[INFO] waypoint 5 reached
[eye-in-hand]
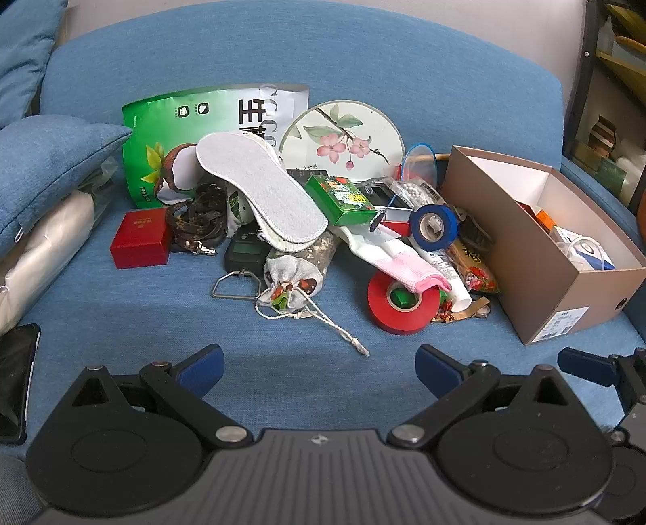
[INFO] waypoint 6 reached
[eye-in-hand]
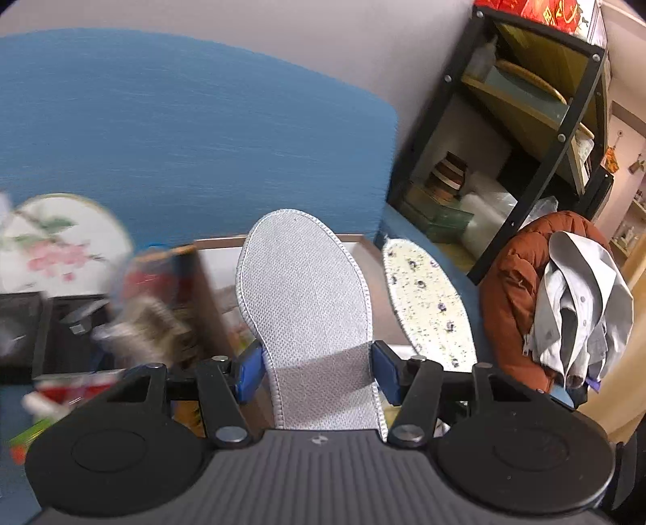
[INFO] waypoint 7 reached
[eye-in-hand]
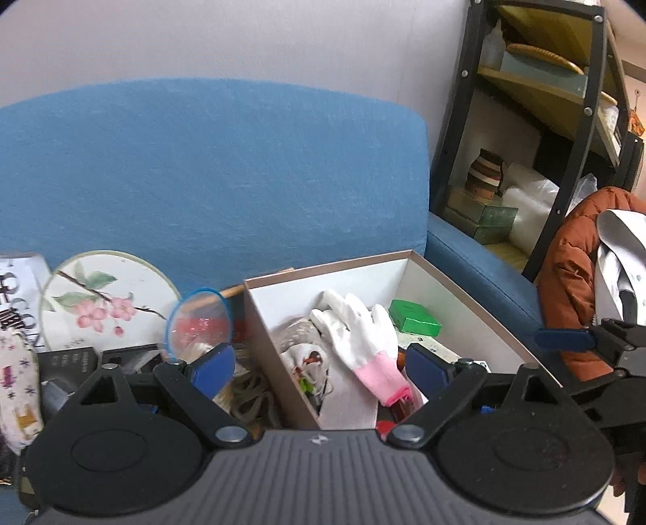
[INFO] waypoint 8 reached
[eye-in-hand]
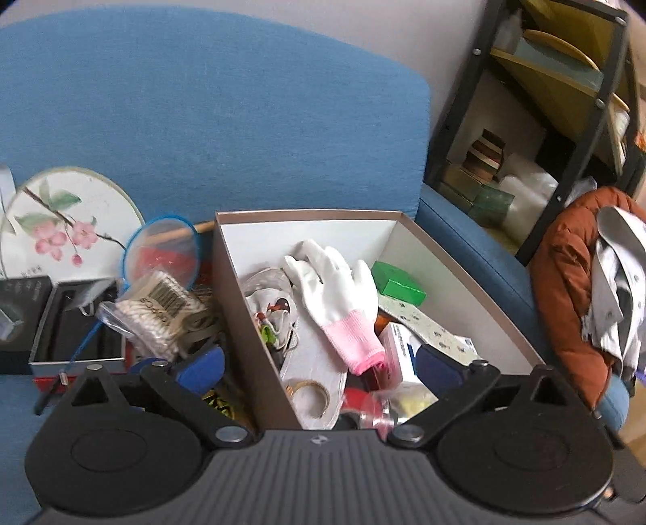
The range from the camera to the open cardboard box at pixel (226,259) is 251 mm.
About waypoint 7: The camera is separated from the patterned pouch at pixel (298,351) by 287 mm.
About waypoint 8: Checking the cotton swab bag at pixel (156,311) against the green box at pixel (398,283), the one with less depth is the cotton swab bag.
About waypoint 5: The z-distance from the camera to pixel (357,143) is 432 mm.
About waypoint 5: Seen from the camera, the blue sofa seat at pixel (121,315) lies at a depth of 259 mm.
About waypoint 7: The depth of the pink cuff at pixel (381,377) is 285 mm.
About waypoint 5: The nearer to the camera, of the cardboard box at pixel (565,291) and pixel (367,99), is the cardboard box at pixel (565,291).
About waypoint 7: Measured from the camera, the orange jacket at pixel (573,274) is 295 mm away.
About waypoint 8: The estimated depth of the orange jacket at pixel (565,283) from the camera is 280 mm.
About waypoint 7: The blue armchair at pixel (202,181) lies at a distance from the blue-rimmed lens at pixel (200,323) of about 164 mm.
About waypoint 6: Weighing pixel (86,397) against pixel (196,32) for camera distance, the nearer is pixel (86,397).
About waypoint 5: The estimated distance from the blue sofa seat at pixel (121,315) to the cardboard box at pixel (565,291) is 449 mm.
